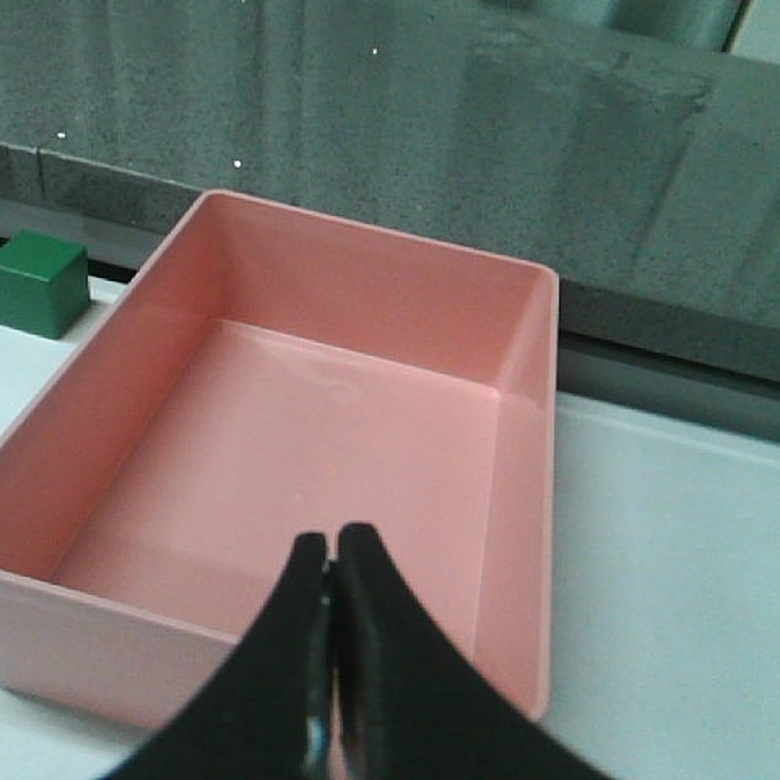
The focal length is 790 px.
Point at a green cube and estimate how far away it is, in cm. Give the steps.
Pixel: (36, 277)
Endpoints: (23, 330), (49, 236)
Apparent size = √((49 − 23)² + (330 − 236)²) = 98 px
Physical size ≈ 6.7 cm
Distance = focal length × physical size / apparent size = 790 × 6.7 / 98 = 54.0 cm
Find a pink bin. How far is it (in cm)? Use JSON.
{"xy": [296, 372], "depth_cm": 54.5}
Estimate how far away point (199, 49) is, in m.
0.74
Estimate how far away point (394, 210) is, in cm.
55.1
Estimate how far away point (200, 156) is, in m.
0.57
